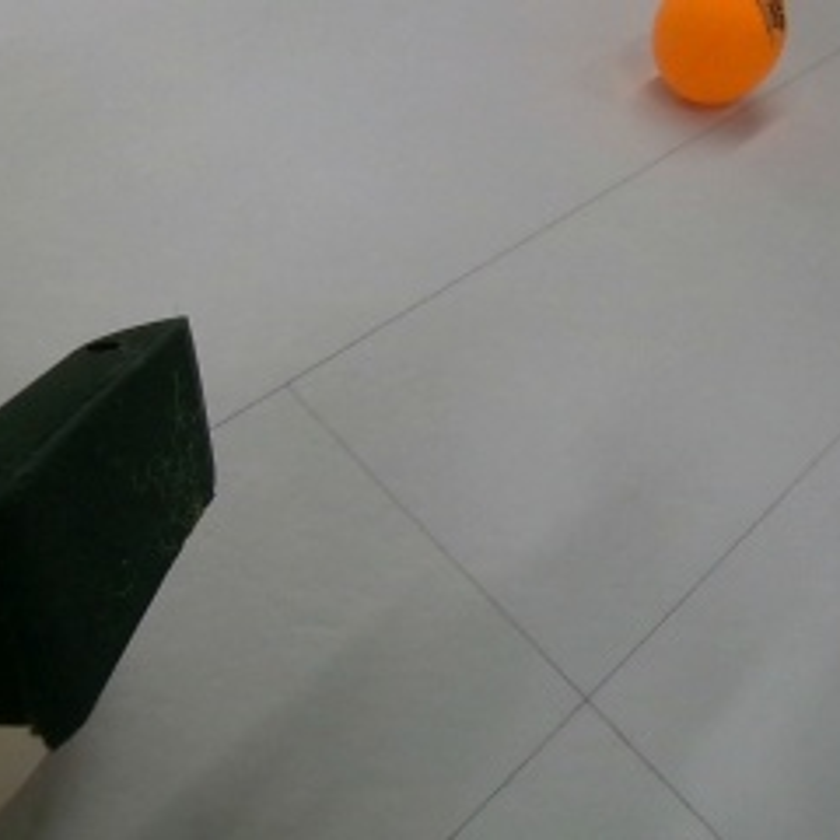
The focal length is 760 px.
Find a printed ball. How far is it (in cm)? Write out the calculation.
Position in the image: (719, 47)
Endpoints: (656, 54), (782, 54)
Span in the image = 782 - 656 = 126 px
Actual span ≈ 3.7 cm
Distance = focal length × actual span / span in the image = 760 × 3.7 / 126 = 22.3 cm
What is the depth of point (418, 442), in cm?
16.4
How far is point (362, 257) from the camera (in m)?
0.196
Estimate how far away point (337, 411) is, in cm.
16.7
